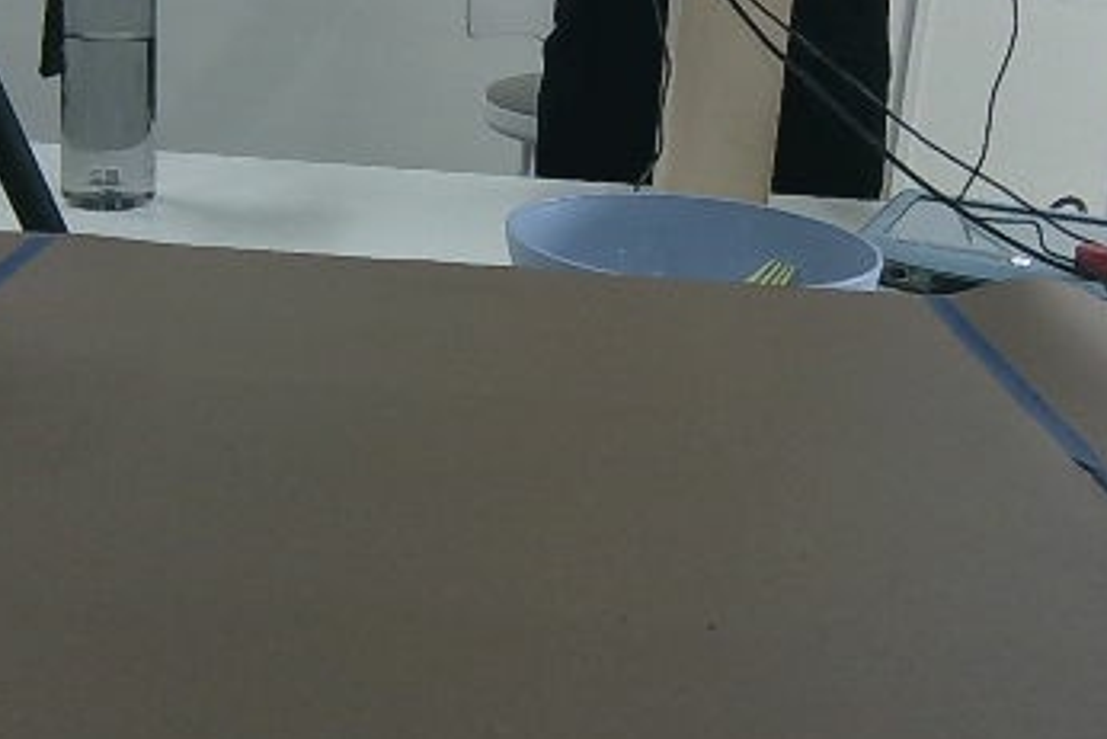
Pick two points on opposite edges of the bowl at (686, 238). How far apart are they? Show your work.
Physical size ≈ 19.7 cm
Edges: (507, 223), (876, 253)
Apparent size = sqrt((876 - 507)^2 + (253 - 223)^2) = 370 px
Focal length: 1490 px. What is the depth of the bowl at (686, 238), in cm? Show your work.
Distance = focal length * physical size / apparent size = 1490 * 19.7 / 370 = 79.3 cm
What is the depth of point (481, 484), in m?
0.44
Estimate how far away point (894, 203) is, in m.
1.22
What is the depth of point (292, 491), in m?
0.43
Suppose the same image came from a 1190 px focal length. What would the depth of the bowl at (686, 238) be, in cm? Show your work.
Distance = focal length * physical size / apparent size = 1190 * 19.7 / 370 = 63.4 cm
